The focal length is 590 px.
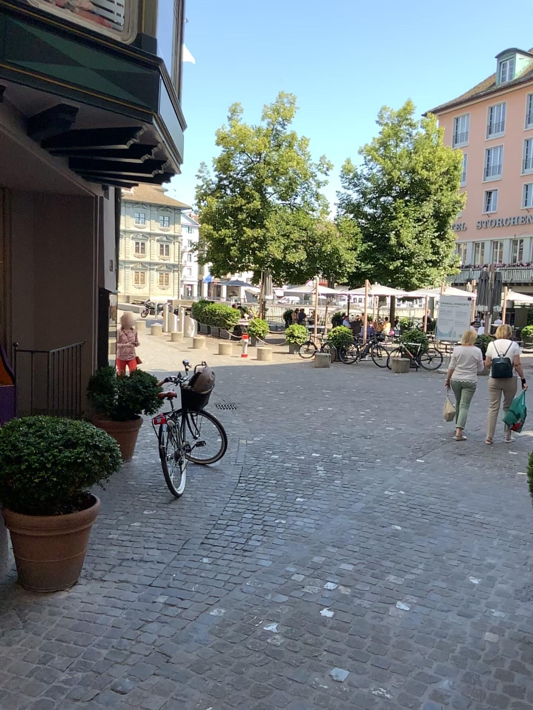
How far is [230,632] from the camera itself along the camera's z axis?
10.2 feet

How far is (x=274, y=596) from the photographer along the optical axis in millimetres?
3529

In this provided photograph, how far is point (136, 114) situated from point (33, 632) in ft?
11.3

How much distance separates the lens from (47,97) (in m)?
3.88

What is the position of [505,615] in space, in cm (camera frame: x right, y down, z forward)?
(136, 150, 338)

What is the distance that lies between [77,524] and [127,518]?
4.41 feet

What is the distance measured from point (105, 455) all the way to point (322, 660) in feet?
5.55

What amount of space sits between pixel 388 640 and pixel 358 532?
1.54 meters

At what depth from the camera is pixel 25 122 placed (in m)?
4.24

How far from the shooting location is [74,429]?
359 centimetres

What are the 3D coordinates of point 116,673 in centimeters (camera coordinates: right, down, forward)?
(-69, 147, 271)

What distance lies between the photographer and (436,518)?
498cm

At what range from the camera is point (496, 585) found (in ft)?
12.4

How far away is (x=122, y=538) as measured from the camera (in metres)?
4.34

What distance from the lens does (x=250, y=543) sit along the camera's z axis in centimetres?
434

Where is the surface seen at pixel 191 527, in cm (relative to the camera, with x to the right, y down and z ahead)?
(-60, 137, 464)
